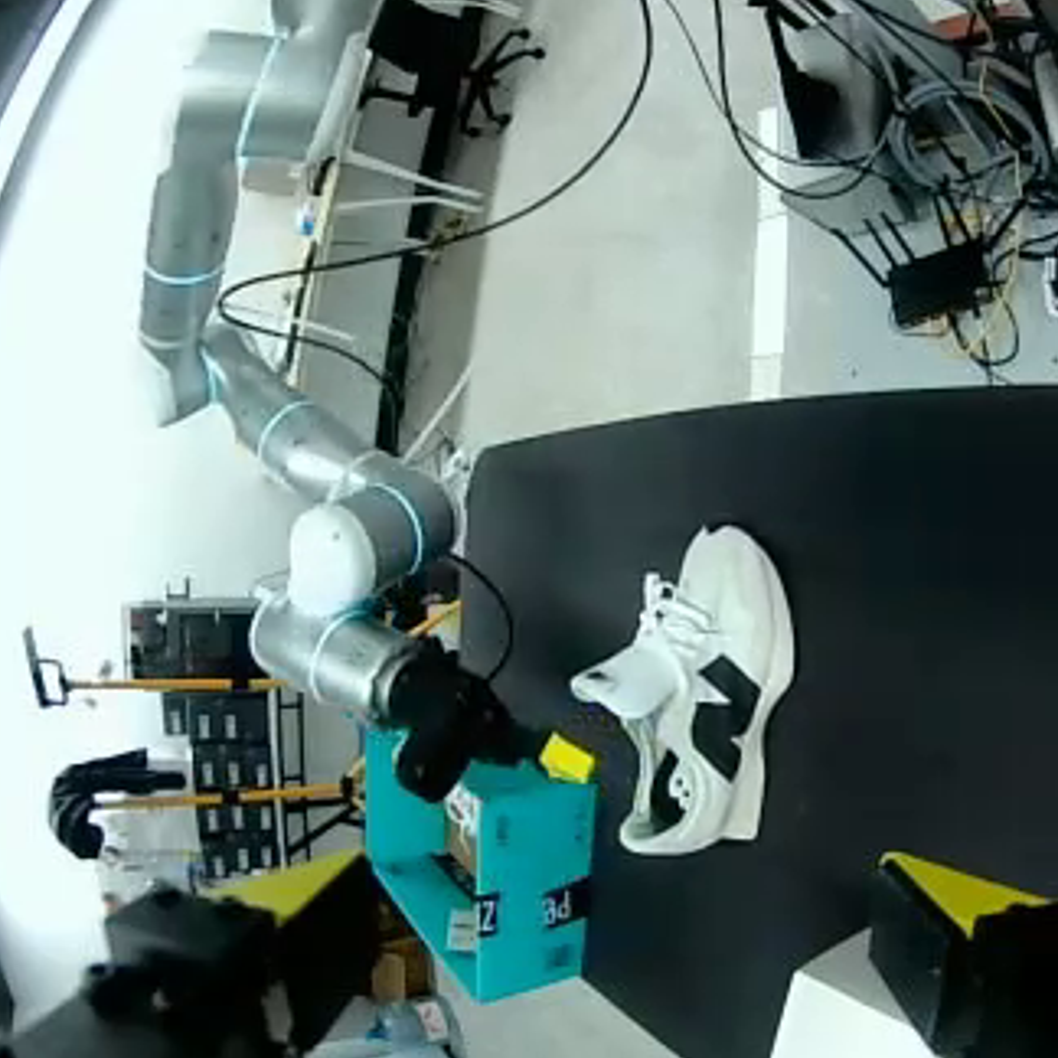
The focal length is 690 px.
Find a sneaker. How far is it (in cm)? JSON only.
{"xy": [700, 680], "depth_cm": 54.8}
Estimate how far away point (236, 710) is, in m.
2.740
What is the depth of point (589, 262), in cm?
211.0
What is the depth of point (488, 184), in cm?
276.8
